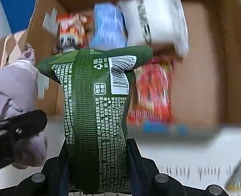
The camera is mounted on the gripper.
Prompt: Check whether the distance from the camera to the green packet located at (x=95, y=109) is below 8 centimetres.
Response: nope

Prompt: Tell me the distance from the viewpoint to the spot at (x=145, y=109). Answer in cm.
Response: 26.6 centimetres

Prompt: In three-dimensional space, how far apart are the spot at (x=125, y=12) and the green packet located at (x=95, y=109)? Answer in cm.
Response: 23.7 centimetres

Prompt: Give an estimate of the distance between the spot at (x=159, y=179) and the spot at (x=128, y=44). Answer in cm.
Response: 24.6 centimetres

